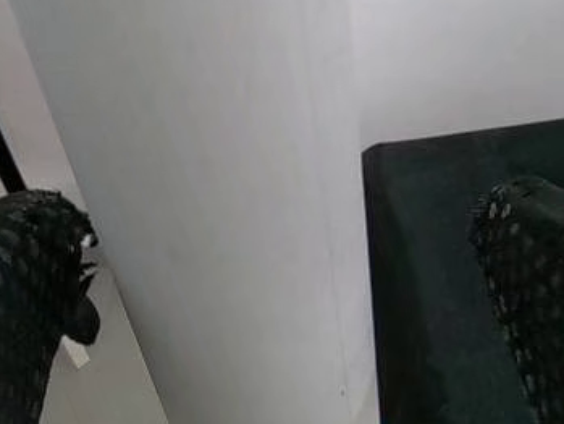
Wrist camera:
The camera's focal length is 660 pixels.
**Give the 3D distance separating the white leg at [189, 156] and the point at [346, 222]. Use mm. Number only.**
27

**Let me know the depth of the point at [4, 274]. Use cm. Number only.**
7.4

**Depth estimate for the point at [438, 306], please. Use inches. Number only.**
11.8

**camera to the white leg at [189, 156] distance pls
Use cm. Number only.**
7.5

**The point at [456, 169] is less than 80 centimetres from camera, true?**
yes

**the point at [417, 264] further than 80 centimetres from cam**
no

